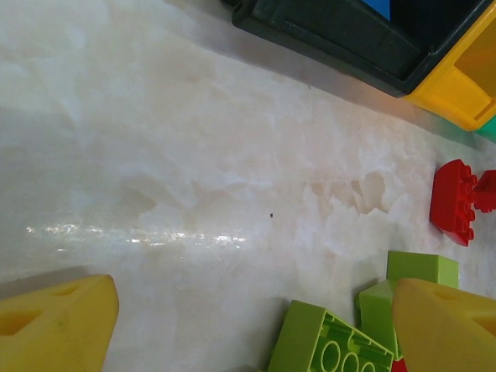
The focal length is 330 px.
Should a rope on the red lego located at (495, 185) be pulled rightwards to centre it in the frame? No
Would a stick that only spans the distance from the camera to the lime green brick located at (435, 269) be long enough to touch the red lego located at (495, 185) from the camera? No
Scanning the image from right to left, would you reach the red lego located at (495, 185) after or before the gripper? Before
